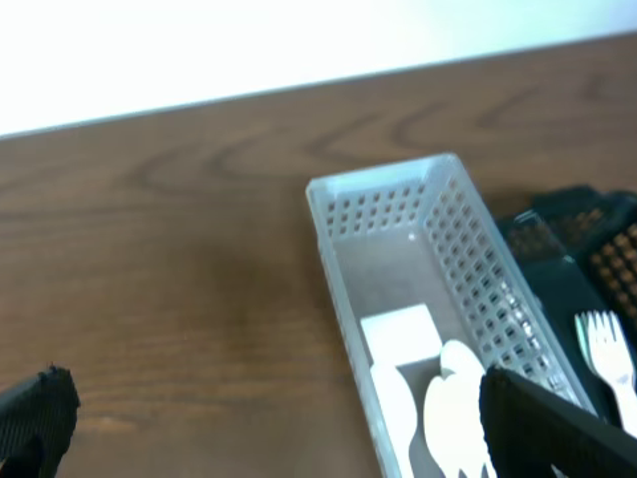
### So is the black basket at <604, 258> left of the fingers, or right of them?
Right

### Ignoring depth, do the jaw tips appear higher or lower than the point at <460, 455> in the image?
Higher

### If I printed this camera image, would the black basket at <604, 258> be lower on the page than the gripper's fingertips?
No

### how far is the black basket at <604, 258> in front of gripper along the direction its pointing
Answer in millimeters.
Approx. 245 millimeters

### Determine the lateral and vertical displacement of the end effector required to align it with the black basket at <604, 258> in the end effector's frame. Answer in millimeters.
279 millimeters right / 100 millimeters down

